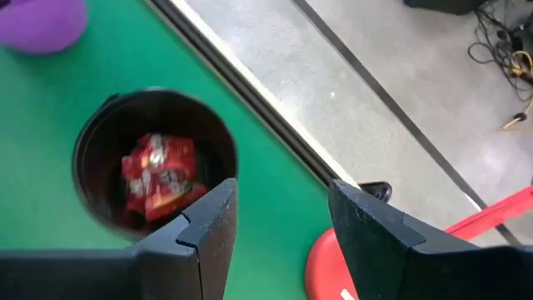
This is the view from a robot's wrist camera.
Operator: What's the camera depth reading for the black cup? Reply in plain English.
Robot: Depth: 29.0 centimetres.
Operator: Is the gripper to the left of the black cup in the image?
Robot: No.
